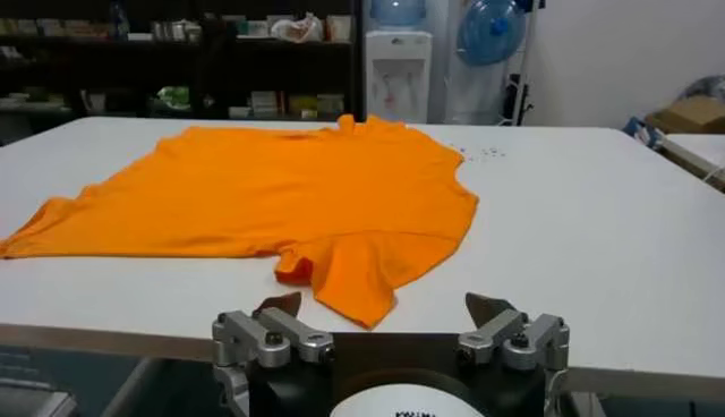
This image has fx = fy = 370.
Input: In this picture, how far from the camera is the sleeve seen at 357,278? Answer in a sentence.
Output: Relative to the camera, the sleeve seen at 357,278 sits at a depth of 36.2 centimetres.
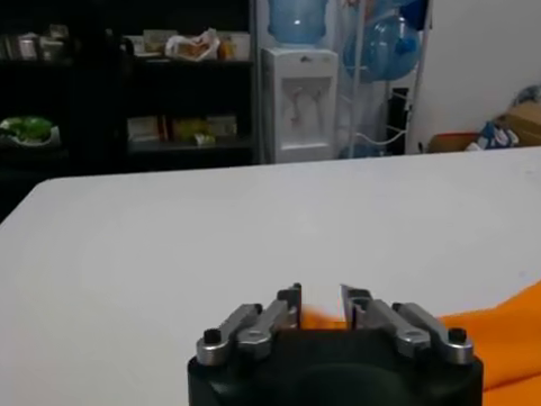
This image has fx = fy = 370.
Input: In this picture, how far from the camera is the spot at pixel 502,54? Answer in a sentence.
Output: Relative to the camera, the spot at pixel 502,54 sits at a depth of 216.5 centimetres.
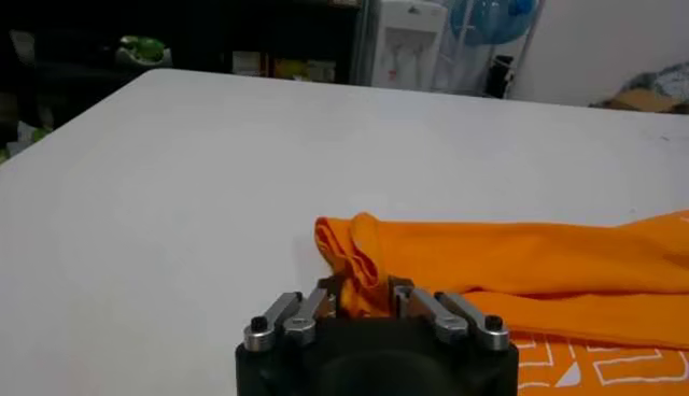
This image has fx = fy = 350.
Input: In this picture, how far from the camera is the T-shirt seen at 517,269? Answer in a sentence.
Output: Relative to the camera, the T-shirt seen at 517,269 sits at a depth of 26.1 centimetres.
